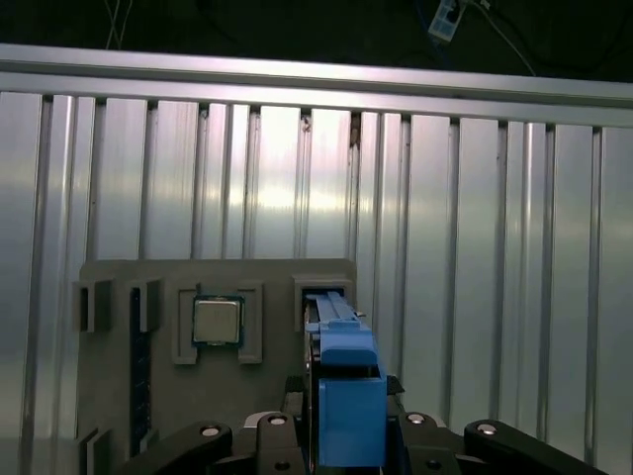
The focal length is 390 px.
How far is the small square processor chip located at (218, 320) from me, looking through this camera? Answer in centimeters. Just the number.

28.1

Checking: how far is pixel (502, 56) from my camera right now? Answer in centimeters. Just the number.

118.3

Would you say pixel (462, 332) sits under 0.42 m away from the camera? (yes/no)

yes

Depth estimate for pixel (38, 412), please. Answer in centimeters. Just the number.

29.4

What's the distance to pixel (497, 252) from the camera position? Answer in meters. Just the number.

0.315

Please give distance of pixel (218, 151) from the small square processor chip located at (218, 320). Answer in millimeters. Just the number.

129

